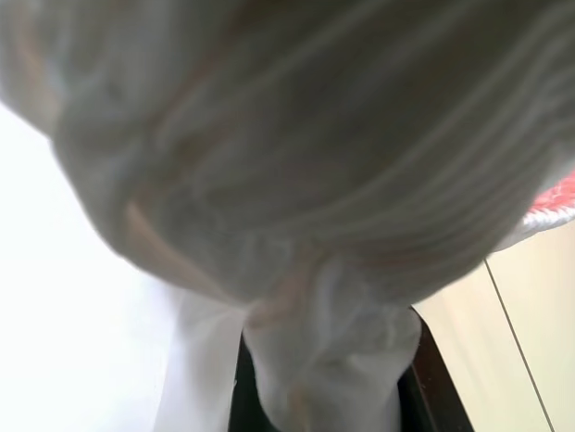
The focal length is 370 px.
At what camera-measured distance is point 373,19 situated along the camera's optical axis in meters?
0.042

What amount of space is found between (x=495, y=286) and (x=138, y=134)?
24.2cm

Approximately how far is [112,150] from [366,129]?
0.130ft

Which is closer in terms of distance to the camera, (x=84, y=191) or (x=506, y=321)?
(x=84, y=191)

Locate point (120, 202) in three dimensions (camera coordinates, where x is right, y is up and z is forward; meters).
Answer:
(-0.028, 0.002, 0.061)

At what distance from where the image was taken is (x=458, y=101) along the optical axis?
4.2 cm

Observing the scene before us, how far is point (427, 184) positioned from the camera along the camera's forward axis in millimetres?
64

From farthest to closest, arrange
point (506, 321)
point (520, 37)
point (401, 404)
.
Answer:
point (506, 321) → point (401, 404) → point (520, 37)

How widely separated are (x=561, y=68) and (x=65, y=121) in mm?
73

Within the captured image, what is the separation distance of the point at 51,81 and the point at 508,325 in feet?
0.859

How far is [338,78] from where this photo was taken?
1.67 inches

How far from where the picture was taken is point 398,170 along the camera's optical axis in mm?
48

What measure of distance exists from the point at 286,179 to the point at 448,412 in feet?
0.158

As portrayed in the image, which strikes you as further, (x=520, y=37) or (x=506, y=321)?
(x=506, y=321)

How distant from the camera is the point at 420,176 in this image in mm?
55

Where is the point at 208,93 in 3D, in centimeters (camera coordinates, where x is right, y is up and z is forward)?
(-1.0, 1.5, 4.6)

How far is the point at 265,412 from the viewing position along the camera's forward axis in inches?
2.39

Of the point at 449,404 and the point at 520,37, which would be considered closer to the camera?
the point at 520,37

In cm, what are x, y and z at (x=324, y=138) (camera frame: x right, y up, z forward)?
(0.5, 1.0, 4.6)

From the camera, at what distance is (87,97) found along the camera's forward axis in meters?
0.056

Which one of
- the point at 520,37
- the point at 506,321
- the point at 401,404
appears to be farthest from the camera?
the point at 506,321

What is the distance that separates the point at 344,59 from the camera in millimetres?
42
